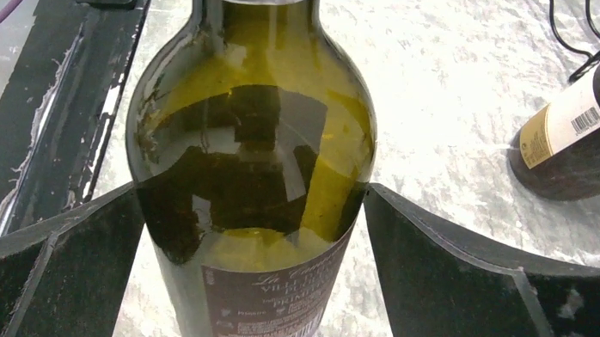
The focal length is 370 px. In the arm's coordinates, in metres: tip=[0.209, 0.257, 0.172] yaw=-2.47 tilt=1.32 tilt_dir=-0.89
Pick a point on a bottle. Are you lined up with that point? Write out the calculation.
Bottle: pixel (252, 120)
Where the gripper would land, going straight down: (253, 192)
Gap right in the image ~ 0.005 m
Gap up in the image ~ -0.005 m (measured in the arm's xy plane; from this camera angle, the point appears above the landing spot)
Image right, in the arm's axes = (cos(yaw), sin(yaw)) = (cos(-2.47), sin(-2.47)) = (-0.783, -0.622)
Image up, in the arm's axes = (-sin(yaw), cos(yaw)) = (0.622, -0.783)
Move = gap right * image right + gap up * image up = 0.005 * (-0.783, -0.622) + (-0.005) * (0.622, -0.783) = (-0.007, 0.001) m
Target = tip + move = (0.209, 0.257) + (-0.007, 0.001) = (0.202, 0.258) m
Distance to move = sqrt((-0.007)**2 + 0.001**2) = 0.007 m
Lined up (within 0.02 m)? 0.007 < 0.02, so yes
